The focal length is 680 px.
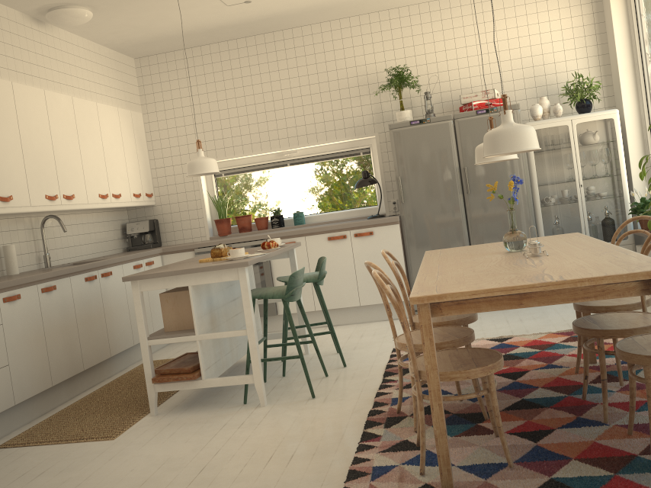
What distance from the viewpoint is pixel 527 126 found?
104 inches

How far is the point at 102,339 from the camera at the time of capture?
17.2ft

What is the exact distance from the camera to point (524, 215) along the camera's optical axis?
589 cm

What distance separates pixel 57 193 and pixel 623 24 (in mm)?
4974

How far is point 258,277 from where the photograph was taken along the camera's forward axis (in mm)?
6289

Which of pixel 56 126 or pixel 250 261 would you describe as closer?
pixel 250 261

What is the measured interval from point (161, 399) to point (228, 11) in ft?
10.9

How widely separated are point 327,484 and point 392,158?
12.4 ft

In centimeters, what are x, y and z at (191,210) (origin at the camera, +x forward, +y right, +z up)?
(697, -138, 35)

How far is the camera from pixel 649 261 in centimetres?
244

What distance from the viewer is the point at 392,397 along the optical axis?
3751mm

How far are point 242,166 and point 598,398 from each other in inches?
180

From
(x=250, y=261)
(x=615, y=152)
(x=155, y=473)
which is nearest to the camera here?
(x=155, y=473)

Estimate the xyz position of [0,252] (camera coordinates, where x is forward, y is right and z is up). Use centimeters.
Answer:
(503, -243, -6)

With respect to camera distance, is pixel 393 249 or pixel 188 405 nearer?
pixel 188 405

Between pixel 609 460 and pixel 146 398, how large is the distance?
2.99 metres

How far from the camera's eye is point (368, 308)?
6.21 m

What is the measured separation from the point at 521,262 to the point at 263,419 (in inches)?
66.6

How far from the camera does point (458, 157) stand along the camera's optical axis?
623 cm

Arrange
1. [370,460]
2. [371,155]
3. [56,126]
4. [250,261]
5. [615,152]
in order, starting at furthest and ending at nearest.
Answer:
[371,155] → [615,152] → [56,126] → [250,261] → [370,460]

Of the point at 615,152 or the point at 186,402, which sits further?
the point at 615,152

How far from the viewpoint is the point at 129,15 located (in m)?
5.54

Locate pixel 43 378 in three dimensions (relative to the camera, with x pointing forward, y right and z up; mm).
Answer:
(4466, -1859, -887)
